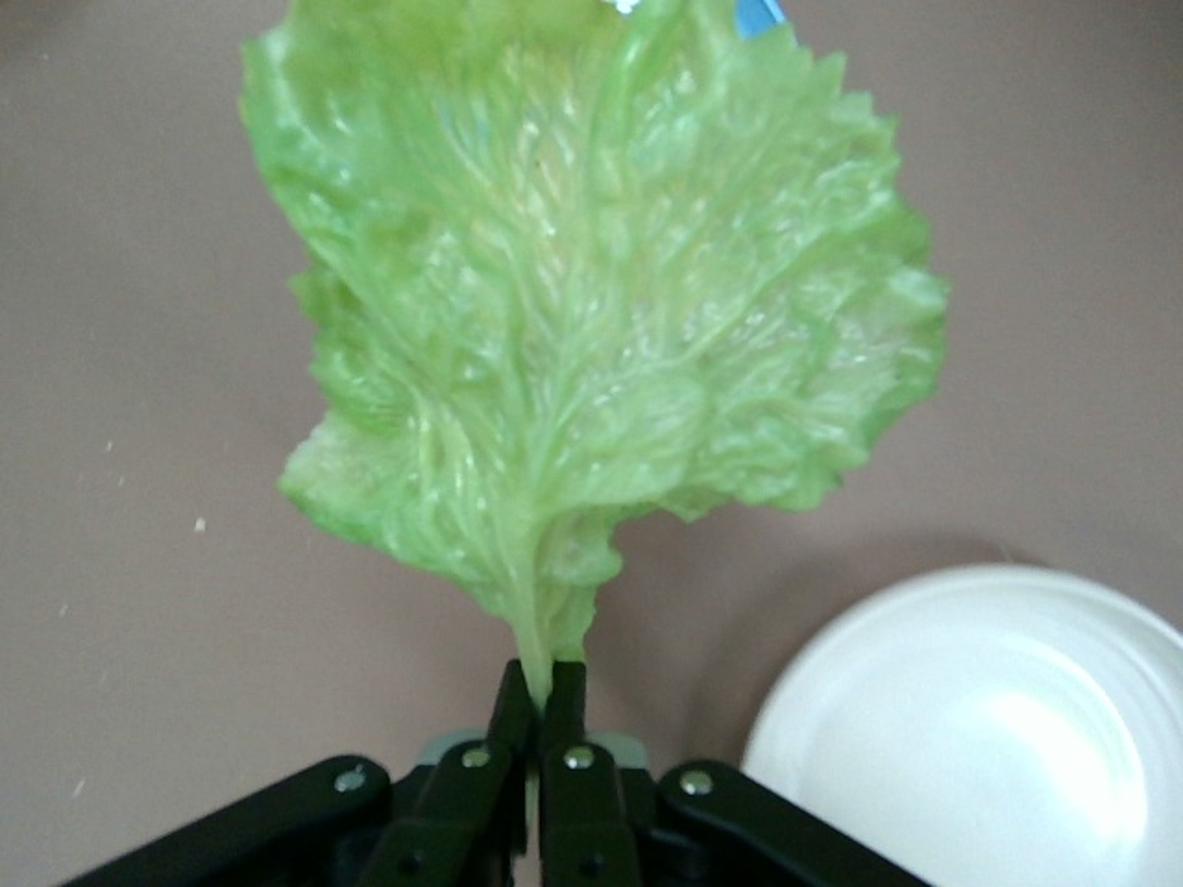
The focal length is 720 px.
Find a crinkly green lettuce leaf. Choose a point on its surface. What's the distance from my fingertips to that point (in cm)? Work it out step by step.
Where the fingertips would meet: pixel (548, 707), depth ≈ 16.4 cm
Crinkly green lettuce leaf: pixel (618, 285), depth ≈ 13.8 cm
Forward = object depth − fingertip depth = 13.8 − 16.4 = -2.6 cm
Right of the fingertips ≈ 1.5 cm
Down from the fingertips ≈ -9.1 cm
Total distance = √(forward² + right² + down²) = √((-2.6)² + 1.5² + (-9.1)²) = 9.6 cm
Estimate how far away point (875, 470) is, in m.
0.300
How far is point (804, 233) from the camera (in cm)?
13.8
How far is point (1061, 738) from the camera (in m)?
0.292
